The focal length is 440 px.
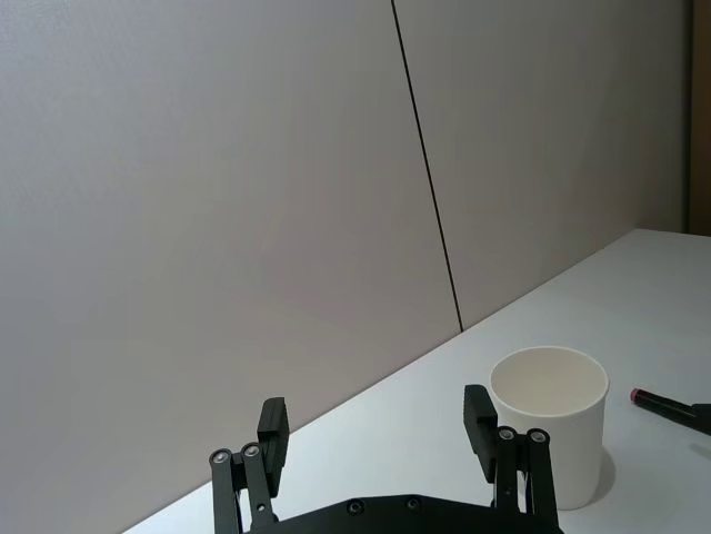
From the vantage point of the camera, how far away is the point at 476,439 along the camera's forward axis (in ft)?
0.541

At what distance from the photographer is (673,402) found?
0.401 meters

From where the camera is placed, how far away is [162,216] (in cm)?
41.4

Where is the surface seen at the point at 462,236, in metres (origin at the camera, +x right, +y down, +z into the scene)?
(0.144, -0.033, 0.600)

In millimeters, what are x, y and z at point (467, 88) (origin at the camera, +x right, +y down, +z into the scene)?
(140, -219, 555)

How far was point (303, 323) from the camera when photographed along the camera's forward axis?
0.508 meters

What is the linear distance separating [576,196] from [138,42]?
2.071ft

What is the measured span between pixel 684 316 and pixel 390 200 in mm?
394

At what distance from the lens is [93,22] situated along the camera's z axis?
1.180 feet

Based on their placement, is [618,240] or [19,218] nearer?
[19,218]

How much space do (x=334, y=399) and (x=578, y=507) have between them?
11.33 inches

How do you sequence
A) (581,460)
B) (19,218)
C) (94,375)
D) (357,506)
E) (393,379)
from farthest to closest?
(393,379), (94,375), (19,218), (581,460), (357,506)

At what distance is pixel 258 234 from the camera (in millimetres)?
463

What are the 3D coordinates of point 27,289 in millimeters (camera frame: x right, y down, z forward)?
(-283, 25, 371)

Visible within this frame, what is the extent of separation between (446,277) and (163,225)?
14.22 inches

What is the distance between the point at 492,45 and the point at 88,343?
1.882 ft

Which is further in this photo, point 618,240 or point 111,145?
point 618,240

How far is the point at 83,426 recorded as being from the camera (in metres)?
0.413

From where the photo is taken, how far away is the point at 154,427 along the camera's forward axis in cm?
44.6

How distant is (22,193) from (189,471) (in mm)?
320

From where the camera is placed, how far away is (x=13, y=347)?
1.227 feet

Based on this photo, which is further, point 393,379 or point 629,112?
point 629,112

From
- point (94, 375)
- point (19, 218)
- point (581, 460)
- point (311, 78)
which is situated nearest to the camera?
point (581, 460)
